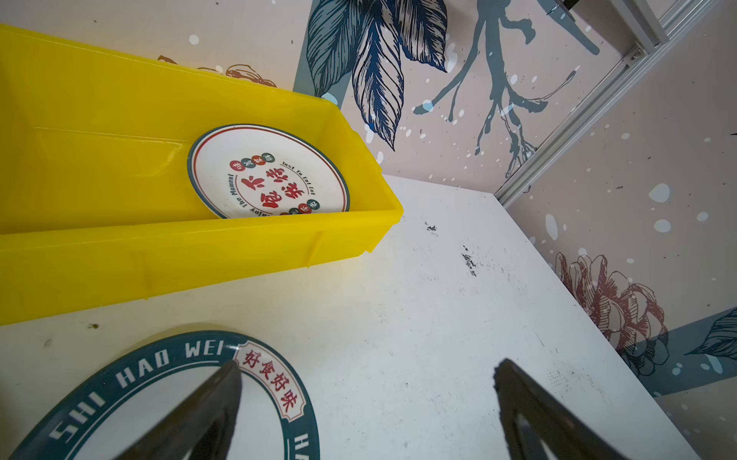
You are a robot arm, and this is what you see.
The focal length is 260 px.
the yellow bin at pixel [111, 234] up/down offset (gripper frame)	up: 9 mm
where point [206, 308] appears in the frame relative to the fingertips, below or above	above
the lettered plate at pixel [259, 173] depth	349 mm
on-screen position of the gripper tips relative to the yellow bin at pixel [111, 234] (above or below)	below
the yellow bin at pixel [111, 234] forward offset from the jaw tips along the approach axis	85 mm
